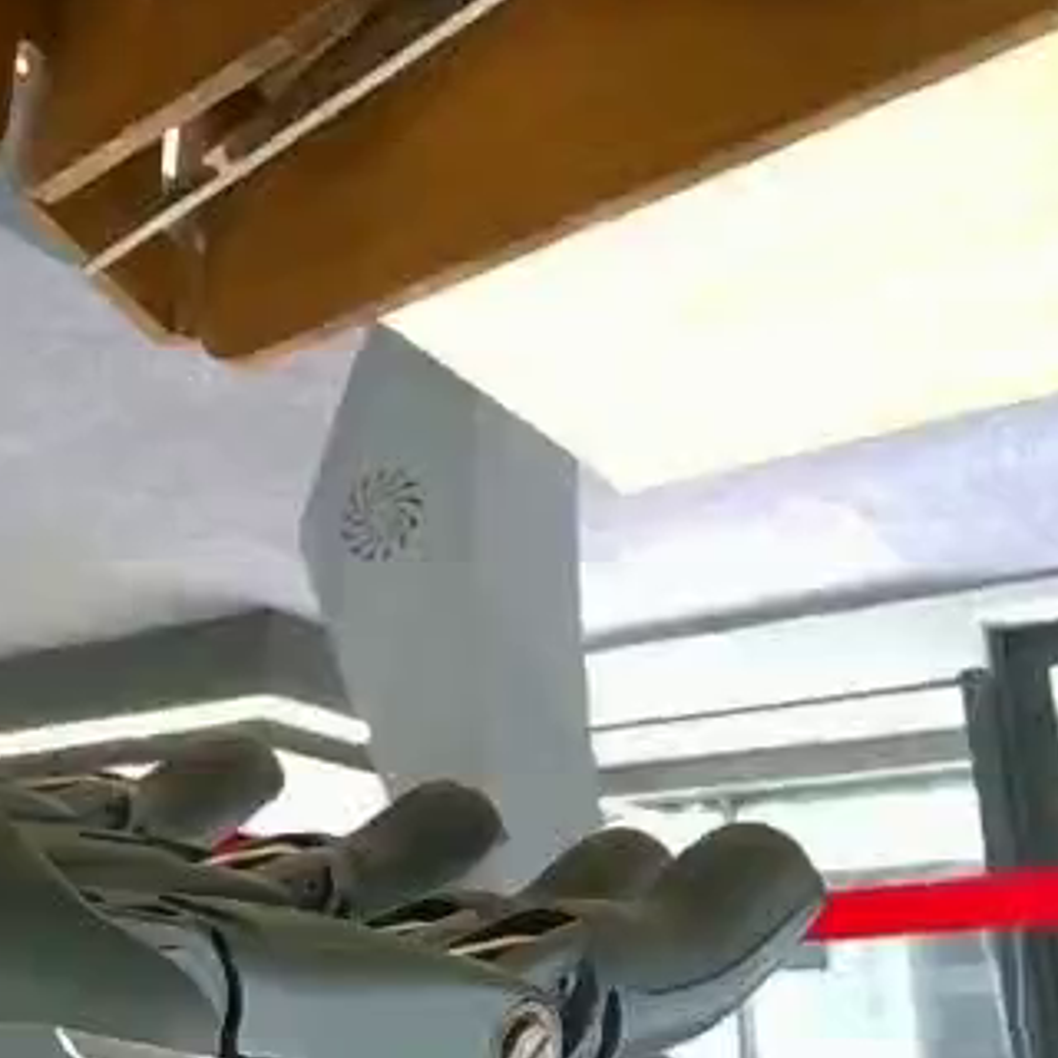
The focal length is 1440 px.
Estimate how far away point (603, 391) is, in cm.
54.5
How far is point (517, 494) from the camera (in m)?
1.417
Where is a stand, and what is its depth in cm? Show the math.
Position in the image: (444, 553)
Opposite edges: (326, 614), (580, 596)
Apparent span = sqrt((580 - 326)^2 + (614 - 596)^2) = 255 px
Real span: about 25.8 cm
Depth = focal length * real span / apparent span = 1440 * 25.8 / 255 = 145.7 cm
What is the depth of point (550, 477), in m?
1.479
